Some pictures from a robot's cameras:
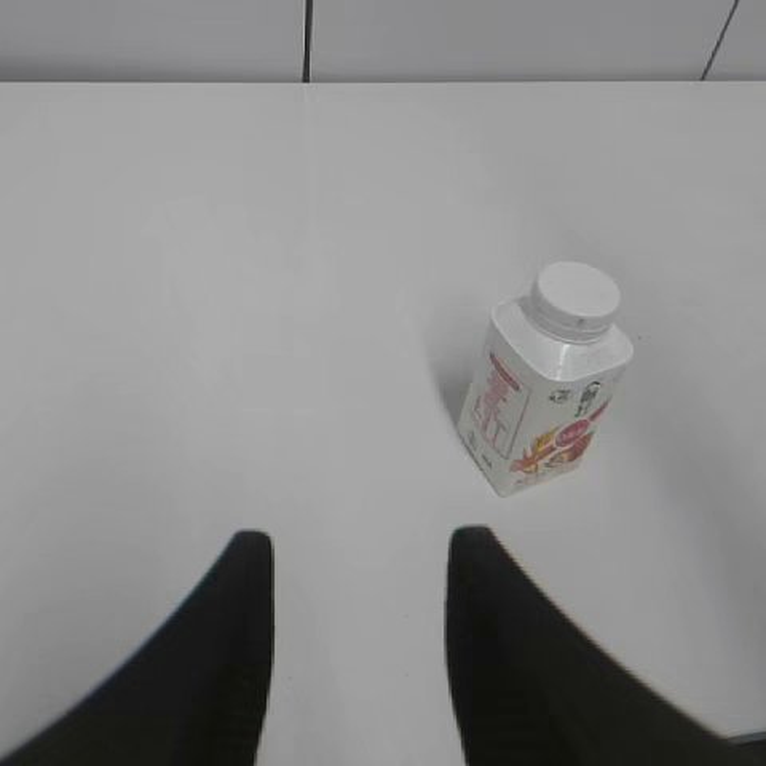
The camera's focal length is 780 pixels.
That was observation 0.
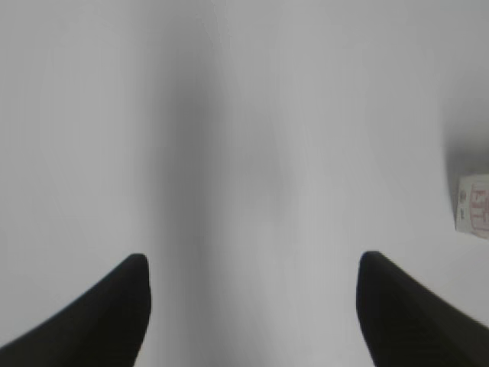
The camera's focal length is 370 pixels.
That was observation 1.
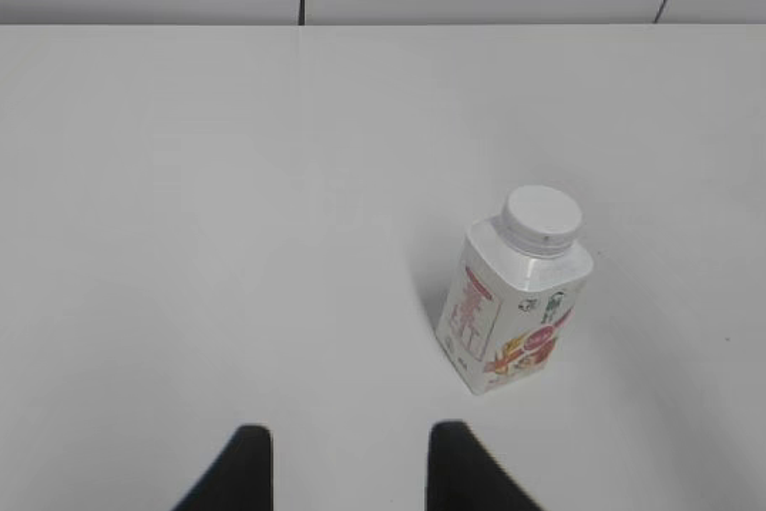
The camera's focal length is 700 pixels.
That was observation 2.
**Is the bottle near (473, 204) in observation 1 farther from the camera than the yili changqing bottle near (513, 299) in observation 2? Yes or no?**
No.

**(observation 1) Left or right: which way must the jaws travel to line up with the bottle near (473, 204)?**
Right.

